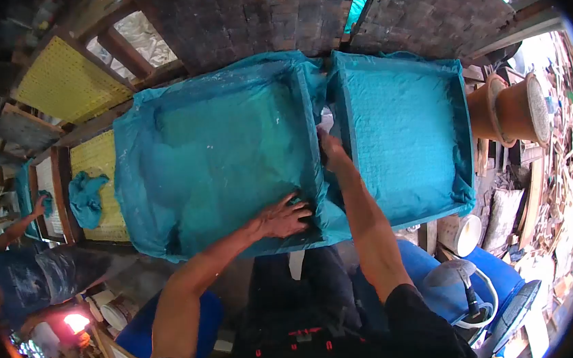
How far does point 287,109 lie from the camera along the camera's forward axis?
57.2cm

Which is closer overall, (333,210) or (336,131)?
(333,210)

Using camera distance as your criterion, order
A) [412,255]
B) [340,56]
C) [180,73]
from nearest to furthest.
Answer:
[340,56] → [180,73] → [412,255]

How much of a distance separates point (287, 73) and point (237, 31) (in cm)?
19.5

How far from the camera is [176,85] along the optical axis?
0.482 meters

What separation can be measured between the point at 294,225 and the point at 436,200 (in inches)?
20.53

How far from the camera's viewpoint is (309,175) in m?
0.557

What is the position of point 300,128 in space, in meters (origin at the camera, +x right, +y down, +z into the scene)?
(0.041, -0.142, 0.579)

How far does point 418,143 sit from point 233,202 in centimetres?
62.8

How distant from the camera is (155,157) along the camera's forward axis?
1.773 feet

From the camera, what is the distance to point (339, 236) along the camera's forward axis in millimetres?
554

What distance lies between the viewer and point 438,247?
4.235ft

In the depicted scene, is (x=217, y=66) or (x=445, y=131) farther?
(x=445, y=131)

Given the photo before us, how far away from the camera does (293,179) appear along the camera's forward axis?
0.594m

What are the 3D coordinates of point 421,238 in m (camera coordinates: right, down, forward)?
(0.999, 0.444, 1.261)

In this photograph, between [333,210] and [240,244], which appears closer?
[240,244]

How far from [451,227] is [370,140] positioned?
3.942 feet

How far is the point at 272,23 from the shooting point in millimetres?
409

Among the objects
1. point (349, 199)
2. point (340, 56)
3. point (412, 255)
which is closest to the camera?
point (349, 199)

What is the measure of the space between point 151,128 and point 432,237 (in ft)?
5.723

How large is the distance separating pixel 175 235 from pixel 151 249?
99mm

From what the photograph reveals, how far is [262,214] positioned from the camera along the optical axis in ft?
1.804

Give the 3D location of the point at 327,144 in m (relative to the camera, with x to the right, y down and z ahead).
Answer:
(0.104, -0.088, 0.520)
